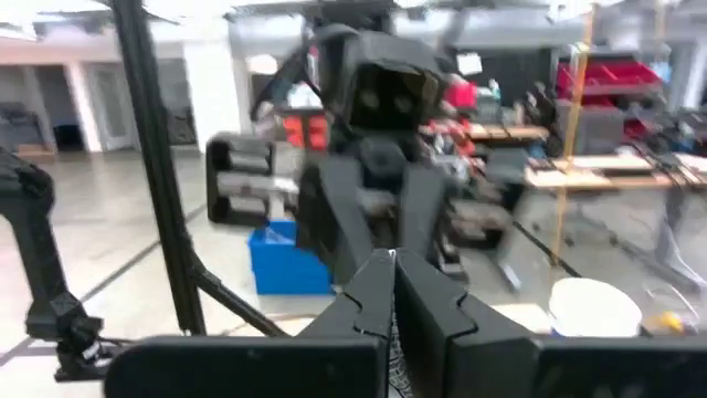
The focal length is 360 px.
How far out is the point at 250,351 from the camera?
0.110ft

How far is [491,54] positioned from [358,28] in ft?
16.602

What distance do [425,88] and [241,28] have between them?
18.039ft

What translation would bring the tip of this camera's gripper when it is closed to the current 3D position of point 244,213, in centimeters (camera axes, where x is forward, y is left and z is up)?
(10.3, 7.7, 1.1)

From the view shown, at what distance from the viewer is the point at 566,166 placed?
235.4 cm

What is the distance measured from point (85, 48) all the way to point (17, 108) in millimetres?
1240

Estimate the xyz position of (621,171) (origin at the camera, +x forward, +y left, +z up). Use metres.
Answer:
(2.183, -1.662, 0.183)

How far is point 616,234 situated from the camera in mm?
3085

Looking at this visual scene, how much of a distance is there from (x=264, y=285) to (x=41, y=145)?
15.463ft

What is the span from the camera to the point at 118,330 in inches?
79.86

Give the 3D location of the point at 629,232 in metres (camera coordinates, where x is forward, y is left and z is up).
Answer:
(3.136, -2.458, -0.282)

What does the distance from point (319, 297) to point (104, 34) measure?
4.756m

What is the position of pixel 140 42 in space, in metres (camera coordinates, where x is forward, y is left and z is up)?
(0.506, 0.309, 0.229)

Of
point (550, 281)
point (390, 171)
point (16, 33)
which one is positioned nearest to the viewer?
point (390, 171)

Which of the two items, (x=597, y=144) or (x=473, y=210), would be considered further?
(x=597, y=144)

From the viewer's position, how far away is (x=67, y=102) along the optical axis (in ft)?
15.672

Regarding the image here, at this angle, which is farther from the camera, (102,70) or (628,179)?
(102,70)

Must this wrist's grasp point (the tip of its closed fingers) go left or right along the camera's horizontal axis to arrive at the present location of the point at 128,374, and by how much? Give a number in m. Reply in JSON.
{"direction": "left", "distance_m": 0.033}

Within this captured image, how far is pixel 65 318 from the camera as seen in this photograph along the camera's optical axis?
2.096ft

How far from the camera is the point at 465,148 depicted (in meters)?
2.203

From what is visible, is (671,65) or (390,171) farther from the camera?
(671,65)

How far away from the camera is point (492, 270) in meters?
2.640

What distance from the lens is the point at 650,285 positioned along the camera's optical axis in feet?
7.714

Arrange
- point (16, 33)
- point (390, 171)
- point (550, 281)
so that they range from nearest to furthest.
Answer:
point (390, 171) < point (550, 281) < point (16, 33)

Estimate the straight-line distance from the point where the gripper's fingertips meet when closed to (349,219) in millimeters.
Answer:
67

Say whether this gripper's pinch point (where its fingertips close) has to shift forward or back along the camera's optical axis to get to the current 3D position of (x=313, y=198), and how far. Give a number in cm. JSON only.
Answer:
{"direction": "forward", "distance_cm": 9.0}

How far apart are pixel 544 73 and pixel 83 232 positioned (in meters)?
5.638
